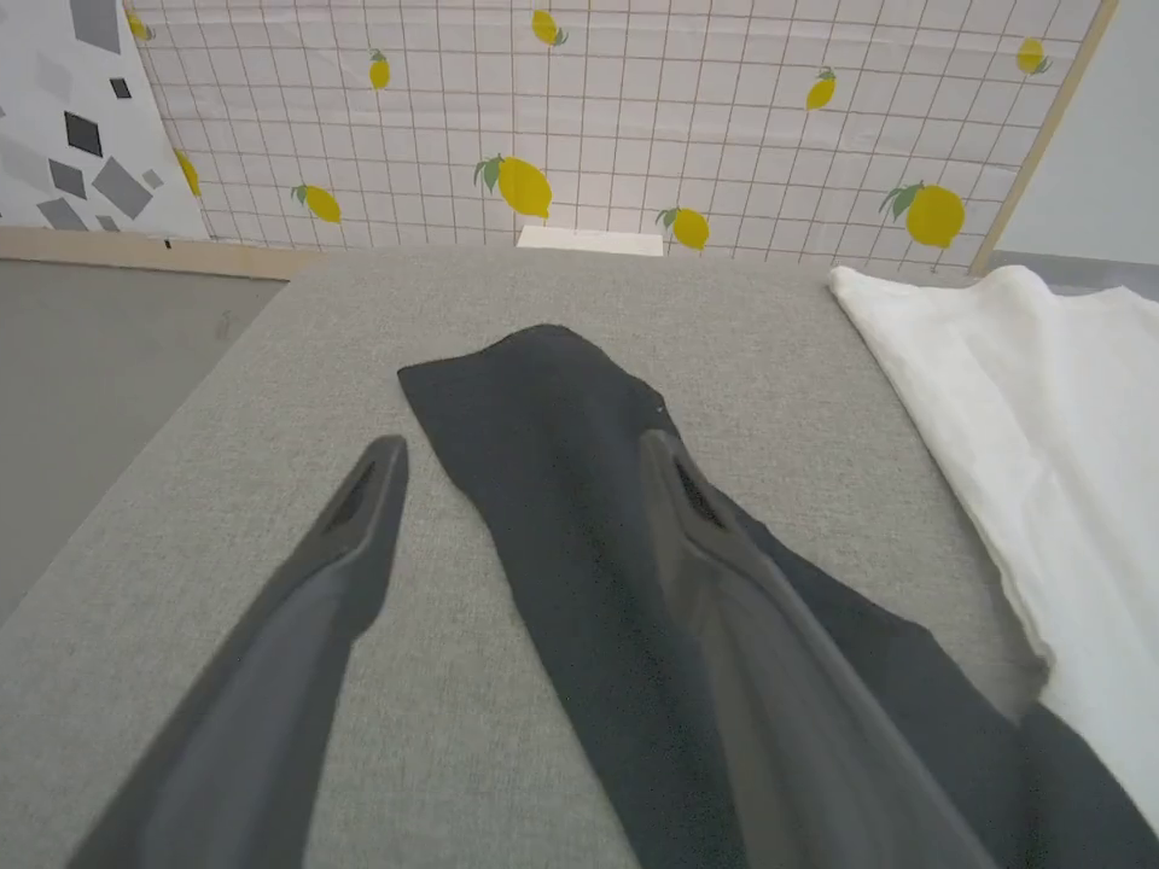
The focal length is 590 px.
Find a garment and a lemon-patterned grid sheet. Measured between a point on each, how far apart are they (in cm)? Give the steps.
Garment: at (533, 412), depth ~ 29.2 cm
Lemon-patterned grid sheet: at (785, 130), depth ~ 78.7 cm
Gap in the image plane ~ 52.6 cm
Depth gap = 78.7 - 29.2 = 49.5 cm
Total distance = sqrt(gap in the image plane**2 + depth gap**2) = sqrt(52.6**2 + 49.5**2) = 72.2 cm
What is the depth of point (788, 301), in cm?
37.4
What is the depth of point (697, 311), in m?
0.370
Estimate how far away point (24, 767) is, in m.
0.197
